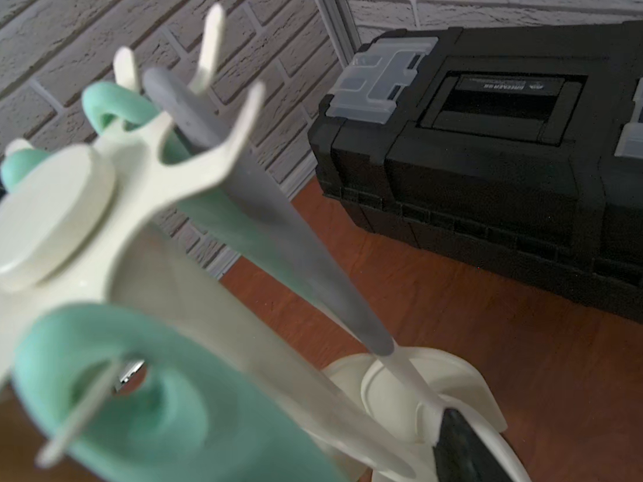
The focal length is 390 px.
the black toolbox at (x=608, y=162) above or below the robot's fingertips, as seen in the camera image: above
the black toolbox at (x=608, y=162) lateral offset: right 20 cm
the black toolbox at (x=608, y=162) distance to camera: 28 cm
